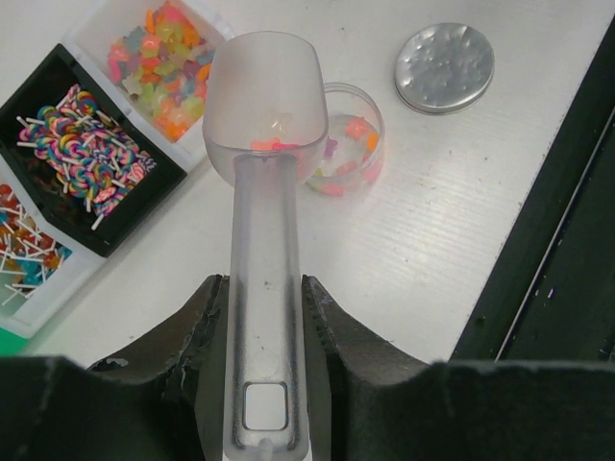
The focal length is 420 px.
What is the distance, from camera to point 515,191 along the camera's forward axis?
362mm

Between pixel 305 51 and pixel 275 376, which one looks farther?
pixel 305 51

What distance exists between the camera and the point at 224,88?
0.193 meters

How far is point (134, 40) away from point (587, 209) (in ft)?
1.496

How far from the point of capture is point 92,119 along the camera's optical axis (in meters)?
0.416

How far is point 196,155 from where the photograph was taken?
0.398 metres

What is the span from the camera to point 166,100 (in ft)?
1.416

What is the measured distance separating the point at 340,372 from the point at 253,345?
0.194 feet

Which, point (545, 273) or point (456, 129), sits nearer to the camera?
point (545, 273)

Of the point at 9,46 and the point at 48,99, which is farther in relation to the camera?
the point at 9,46

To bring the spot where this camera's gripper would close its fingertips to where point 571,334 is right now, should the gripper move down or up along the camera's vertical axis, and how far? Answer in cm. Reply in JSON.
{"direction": "down", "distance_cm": 6.1}

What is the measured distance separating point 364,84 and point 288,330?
33.3cm

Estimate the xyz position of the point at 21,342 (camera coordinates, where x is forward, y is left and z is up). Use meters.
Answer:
(0.405, 0.297, -0.116)

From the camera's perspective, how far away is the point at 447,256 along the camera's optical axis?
36.4cm

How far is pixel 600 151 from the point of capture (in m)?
0.357

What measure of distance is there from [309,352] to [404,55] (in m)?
0.349

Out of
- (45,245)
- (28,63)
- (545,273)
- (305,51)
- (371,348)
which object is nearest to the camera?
(371,348)

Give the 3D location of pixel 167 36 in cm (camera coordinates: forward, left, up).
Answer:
(42.9, 14.8, 20.4)

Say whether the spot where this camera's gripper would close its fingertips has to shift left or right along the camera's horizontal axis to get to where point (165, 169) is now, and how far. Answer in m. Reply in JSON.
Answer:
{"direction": "left", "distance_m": 0.122}

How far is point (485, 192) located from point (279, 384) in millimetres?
306

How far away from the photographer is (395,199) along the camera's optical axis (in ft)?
1.252

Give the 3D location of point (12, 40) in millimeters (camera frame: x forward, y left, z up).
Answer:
(515, 389, 250)

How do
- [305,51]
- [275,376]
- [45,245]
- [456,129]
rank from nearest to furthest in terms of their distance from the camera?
[275,376], [305,51], [456,129], [45,245]

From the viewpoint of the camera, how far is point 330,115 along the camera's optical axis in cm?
40.8

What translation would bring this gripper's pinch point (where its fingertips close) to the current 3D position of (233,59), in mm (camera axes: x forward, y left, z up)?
(50, 22, 102)

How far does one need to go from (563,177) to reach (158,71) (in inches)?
15.56

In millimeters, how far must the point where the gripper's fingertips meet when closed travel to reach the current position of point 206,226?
283
